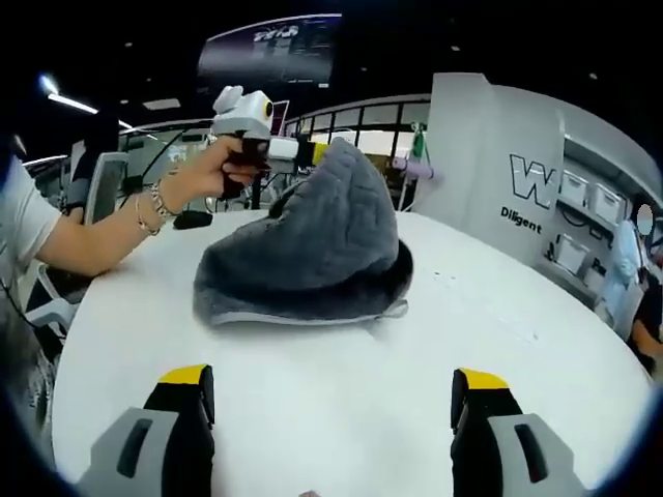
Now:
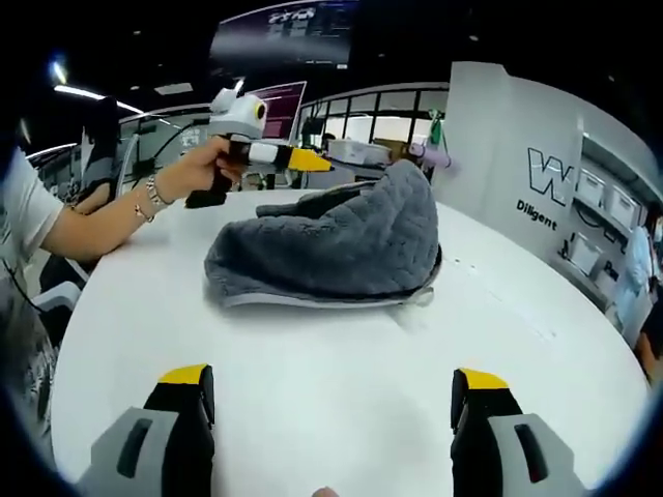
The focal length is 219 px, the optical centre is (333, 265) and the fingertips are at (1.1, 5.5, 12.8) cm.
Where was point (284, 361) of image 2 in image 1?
[269, 374]
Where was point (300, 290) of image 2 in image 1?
[281, 307]
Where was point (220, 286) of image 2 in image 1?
[207, 305]
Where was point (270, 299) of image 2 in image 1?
[255, 317]
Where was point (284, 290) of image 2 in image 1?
[266, 308]
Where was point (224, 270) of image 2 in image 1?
[211, 291]
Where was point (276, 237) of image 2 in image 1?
[248, 245]
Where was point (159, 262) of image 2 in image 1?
[148, 286]
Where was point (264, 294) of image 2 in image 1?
[249, 313]
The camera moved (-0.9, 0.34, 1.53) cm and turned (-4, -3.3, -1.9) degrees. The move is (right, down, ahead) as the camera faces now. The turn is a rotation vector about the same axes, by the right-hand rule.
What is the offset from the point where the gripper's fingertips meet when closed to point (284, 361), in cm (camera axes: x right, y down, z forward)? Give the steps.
Same point in image 1: (269, 374)
Lens distortion: too large to triangulate
Estimated depth: about 15.0 cm
Right of the camera: about -3.7 cm
Down from the camera: about 7.2 cm
From the fingertips = (right, down, depth) - fingertips = (-3.7, 7.2, 15.0) - (1.1, 5.5, 12.8) = (-4.8, 1.7, 2.2) cm
Between the fingers? no
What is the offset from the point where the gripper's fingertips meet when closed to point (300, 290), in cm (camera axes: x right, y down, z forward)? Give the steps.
Same point in image 1: (281, 307)
Lens distortion: small
Corrected for the turn = (281, 307) rotated by (4, 3.3, 1.9) degrees = (294, 289)
Shift in x = 294 - 300 = -6 px, too small to triangulate
Estimated depth: about 19.2 cm
Right of the camera = (x - centre x) * depth / focal length = (300 - 333) * 19.2 / 219 = -2.9 cm
Down from the camera = (y - centre y) * depth / focal length = (290 - 265) * 19.2 / 219 = 2.2 cm
From the fingertips = (right, down, depth) - fingertips = (-2.9, 2.2, 19.2) - (1.1, 5.5, 12.8) = (-4.0, -3.3, 6.4) cm
Between the fingers? no
